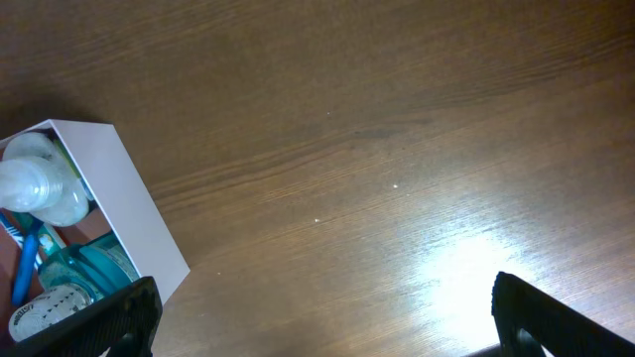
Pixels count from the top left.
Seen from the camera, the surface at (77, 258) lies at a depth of 27 cm.
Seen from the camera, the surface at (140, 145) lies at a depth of 36 cm.
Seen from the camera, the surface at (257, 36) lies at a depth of 35 cm.
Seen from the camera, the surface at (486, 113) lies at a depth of 38 cm.
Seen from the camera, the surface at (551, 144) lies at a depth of 39 cm.
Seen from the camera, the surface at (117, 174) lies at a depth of 32 cm.
